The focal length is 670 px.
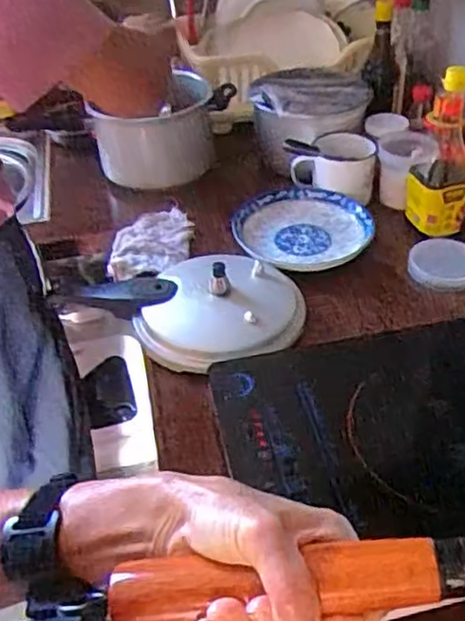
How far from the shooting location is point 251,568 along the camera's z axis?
12.35 inches

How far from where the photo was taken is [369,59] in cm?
117.5

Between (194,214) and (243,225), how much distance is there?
4.84 inches

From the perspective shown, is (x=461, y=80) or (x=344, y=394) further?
(x=461, y=80)

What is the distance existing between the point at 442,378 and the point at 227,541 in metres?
0.47

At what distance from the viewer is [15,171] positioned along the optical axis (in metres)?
1.30

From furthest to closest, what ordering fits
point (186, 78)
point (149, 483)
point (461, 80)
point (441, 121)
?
point (186, 78) > point (441, 121) > point (461, 80) > point (149, 483)

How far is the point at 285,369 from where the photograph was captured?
770 mm

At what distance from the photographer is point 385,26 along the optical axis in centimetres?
111.4

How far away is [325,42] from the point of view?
1308 millimetres

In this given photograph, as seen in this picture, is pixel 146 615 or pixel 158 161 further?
pixel 158 161

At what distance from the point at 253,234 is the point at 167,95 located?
34.7cm

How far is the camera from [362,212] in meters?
1.01

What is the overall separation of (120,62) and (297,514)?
39.95 inches

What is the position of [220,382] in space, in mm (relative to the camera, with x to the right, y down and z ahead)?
(-13, 81, 770)

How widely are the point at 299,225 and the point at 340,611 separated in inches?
30.67

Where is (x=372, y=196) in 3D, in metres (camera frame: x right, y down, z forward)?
(0.226, -0.185, 1.066)

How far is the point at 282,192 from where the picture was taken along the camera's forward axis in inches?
42.27

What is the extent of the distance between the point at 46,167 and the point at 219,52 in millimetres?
400

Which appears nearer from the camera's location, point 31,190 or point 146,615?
point 146,615

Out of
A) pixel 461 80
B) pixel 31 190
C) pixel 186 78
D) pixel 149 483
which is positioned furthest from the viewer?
pixel 31 190

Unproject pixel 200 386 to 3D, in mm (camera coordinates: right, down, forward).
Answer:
(-36, 89, 787)

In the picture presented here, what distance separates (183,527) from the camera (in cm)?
33.3
